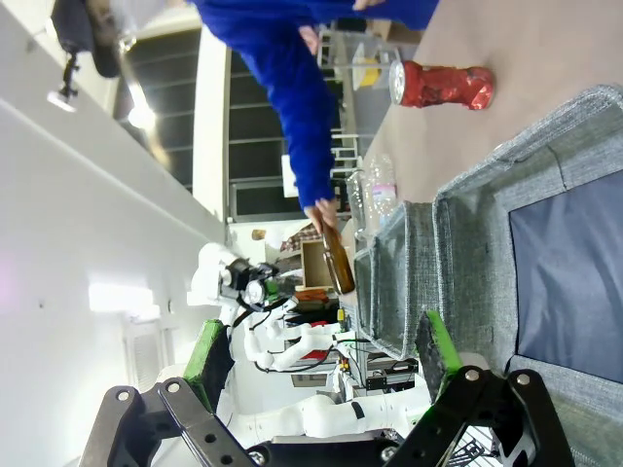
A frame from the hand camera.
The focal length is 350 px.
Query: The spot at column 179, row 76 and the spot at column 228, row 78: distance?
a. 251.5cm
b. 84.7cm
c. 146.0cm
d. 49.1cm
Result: b
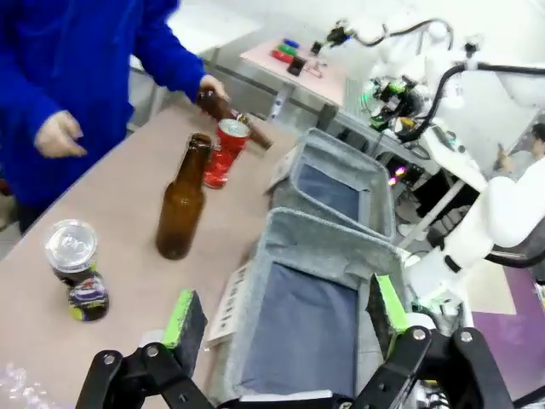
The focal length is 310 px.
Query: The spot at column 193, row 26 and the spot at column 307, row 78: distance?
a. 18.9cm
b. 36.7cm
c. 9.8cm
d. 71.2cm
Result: d
